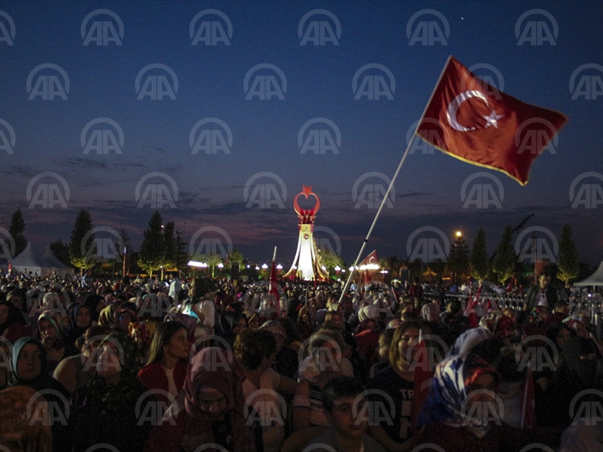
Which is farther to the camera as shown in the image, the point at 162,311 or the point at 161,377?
the point at 162,311

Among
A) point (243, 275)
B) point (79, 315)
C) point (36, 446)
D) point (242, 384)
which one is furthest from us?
point (243, 275)

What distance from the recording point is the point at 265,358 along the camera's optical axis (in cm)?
454

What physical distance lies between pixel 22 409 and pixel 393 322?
17.7 feet

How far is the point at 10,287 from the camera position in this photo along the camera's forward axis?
12.8m

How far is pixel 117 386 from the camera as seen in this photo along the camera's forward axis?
379cm

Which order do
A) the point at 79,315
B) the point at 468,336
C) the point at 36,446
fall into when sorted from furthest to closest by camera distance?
the point at 79,315 → the point at 468,336 → the point at 36,446

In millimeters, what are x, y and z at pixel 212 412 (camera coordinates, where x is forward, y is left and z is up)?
(3377, 558, -1170)

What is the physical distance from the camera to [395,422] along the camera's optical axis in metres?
4.18

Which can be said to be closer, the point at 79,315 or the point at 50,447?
the point at 50,447

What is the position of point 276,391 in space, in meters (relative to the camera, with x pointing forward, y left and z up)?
(4.63, 0.22, -1.42)

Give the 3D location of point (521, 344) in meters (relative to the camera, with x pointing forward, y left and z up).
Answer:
(5.55, -2.27, -1.23)

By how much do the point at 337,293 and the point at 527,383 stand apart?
1463 centimetres

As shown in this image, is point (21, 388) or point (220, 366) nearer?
point (21, 388)

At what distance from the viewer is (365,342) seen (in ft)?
25.3

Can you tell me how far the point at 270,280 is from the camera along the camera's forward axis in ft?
42.0

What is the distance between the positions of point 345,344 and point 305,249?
64.3 meters

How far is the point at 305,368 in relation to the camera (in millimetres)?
4445

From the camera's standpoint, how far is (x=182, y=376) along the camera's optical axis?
4.71 m

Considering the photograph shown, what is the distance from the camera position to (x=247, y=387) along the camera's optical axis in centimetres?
436

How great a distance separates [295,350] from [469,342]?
1976mm

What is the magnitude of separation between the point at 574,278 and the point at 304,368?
78095 mm

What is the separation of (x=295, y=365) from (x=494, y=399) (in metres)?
3.17
